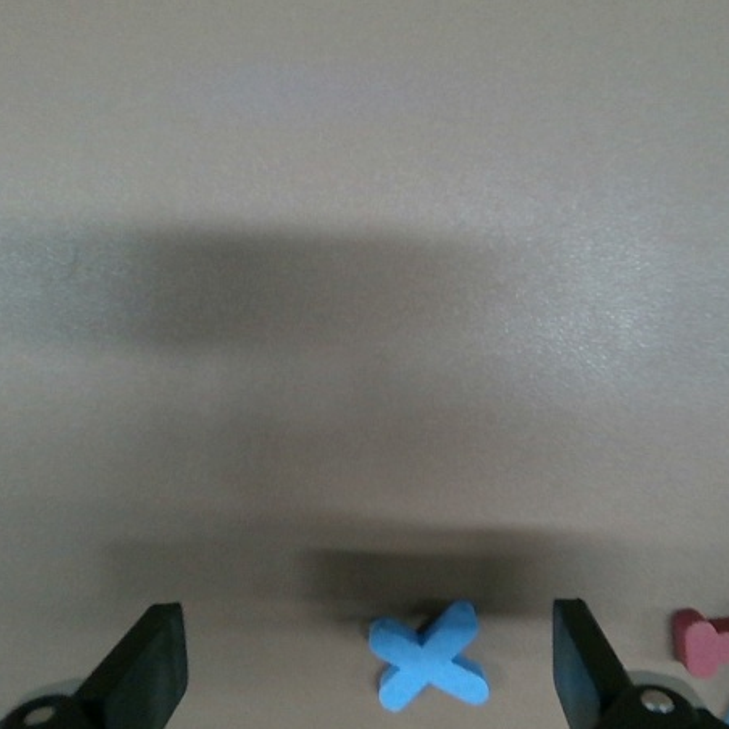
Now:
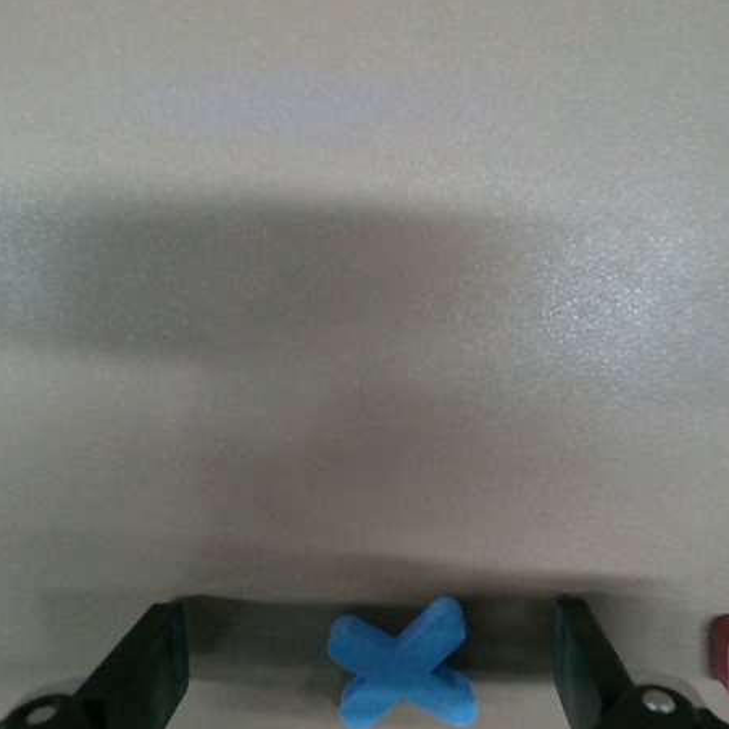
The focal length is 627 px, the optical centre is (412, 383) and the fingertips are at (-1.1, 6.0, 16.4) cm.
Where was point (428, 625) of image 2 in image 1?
[449, 624]
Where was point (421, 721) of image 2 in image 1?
[444, 699]
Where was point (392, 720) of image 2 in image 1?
[421, 698]
